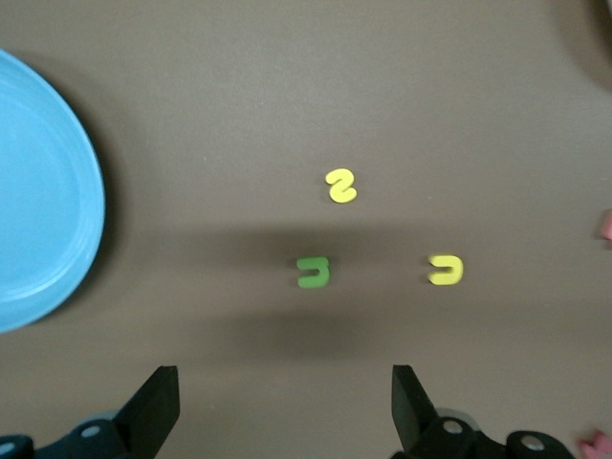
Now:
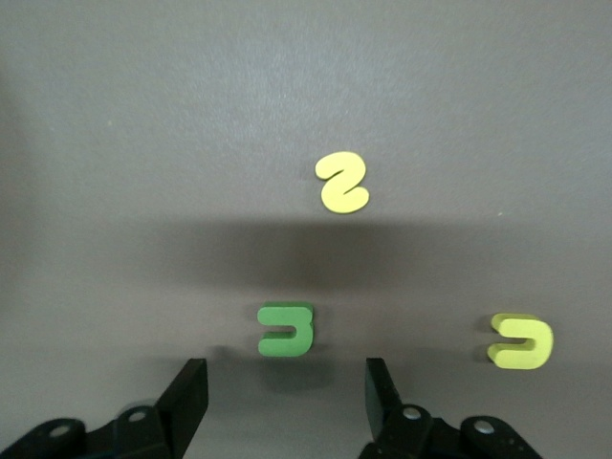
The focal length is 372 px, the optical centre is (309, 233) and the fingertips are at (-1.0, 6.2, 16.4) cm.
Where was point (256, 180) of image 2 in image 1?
[291, 187]
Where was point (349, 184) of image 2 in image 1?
[345, 186]
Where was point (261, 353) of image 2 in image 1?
[300, 286]
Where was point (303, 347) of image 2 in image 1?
[324, 281]
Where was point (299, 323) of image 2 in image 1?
[321, 267]
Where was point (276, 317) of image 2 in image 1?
[307, 264]
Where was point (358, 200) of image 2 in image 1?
[350, 195]
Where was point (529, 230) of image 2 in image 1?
[445, 206]
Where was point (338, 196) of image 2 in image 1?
[339, 193]
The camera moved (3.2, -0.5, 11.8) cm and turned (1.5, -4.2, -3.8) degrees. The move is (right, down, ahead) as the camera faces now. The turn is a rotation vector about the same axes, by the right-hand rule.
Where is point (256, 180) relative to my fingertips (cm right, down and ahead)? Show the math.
Match in image 1: (291, 187)
Lens distortion: small
Corrected for the turn = (291, 187) rotated by (-1.5, 4.2, 3.8) degrees = (321, 197)
Shift in x = 321 - 256 = 65 px
Pixels from centre = 321 - 309 = 12 px
Depth = (focal length * move right - pixels from centre * move ahead) / shift = (372 * 3.2 - 12 * 11.8) / 65 = (1190.4 - 141.6) / 65 = 1048.8 / 65 = 16.1 cm
Right of the camera = (x - centre x) * depth / focal length = (256 - 309) * 16.1 / 372 = -2.3 cm
Down from the camera = (y - centre y) * depth / focal length = (180 - 233) * 16.1 / 372 = -2.3 cm
Offset = (right, down, depth) - fingertips = (-2.3, -2.3, 16.1) - (-1.0, 6.2, 16.4) = (-1.3, -8.5, -0.3) cm
Between the fingers? no
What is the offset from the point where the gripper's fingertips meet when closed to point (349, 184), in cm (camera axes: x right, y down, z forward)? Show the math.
Match in image 1: (345, 186)
Lens distortion: small
Corrected for the turn = (345, 186) rotated by (-1.5, 4.2, 3.8) degrees = (375, 199)
Shift in x = 375 - 349 = 26 px
Pixels from centre = 375 - 309 = 66 px
Depth = (focal length * move right - pixels from centre * move ahead) / shift = (372 * 3.2 - 66 * 11.8) / 26 = (1190.4 - 778.8) / 26 = 411.6 / 26 = 15.8 cm
Right of the camera = (x - centre x) * depth / focal length = (349 - 309) * 15.8 / 372 = 1.7 cm
Down from the camera = (y - centre y) * depth / focal length = (184 - 233) * 15.8 / 372 = -2.1 cm
Offset = (right, down, depth) - fingertips = (1.7, -2.1, 15.8) - (-1.0, 6.2, 16.4) = (2.7, -8.3, -0.6) cm
Between the fingers? no
